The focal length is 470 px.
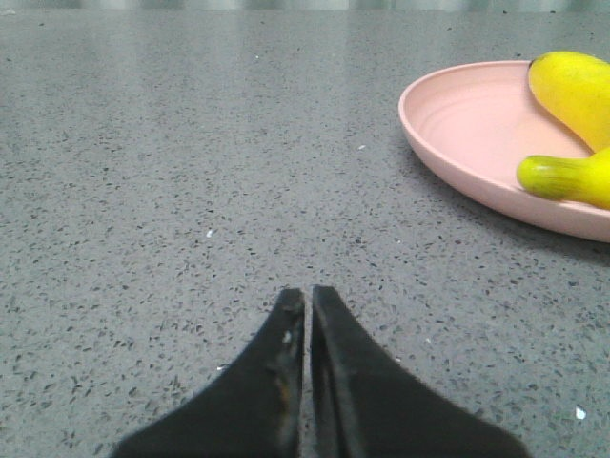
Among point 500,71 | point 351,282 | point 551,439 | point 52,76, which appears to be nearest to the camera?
point 551,439

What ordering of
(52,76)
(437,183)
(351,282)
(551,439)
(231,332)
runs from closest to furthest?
(551,439) < (231,332) < (351,282) < (437,183) < (52,76)

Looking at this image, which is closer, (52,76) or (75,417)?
(75,417)

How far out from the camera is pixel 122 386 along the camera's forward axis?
152mm

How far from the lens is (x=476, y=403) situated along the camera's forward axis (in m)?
0.150

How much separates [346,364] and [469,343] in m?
0.109

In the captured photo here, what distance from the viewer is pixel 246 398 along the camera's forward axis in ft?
0.214

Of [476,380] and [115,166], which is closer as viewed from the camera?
[476,380]

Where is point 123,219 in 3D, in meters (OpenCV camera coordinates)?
(-0.088, 0.005, 0.228)

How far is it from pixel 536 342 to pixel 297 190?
13.4cm

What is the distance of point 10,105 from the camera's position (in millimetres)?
347

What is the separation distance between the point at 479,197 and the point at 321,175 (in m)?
0.088

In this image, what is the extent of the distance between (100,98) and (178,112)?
0.225ft

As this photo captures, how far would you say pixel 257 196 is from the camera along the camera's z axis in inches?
9.75

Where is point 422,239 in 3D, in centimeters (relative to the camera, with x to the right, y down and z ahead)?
(5.4, 1.3, 21.9)

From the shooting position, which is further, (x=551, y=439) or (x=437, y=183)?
(x=437, y=183)

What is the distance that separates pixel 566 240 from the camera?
0.219 meters

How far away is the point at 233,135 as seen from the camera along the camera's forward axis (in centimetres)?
31.1

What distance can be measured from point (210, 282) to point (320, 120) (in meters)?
0.174

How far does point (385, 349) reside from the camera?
16.7 centimetres

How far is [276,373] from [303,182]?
191 millimetres

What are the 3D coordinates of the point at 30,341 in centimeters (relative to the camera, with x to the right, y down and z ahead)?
(-9.7, 4.6, 16.7)

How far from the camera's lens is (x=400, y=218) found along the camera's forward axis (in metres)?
0.232
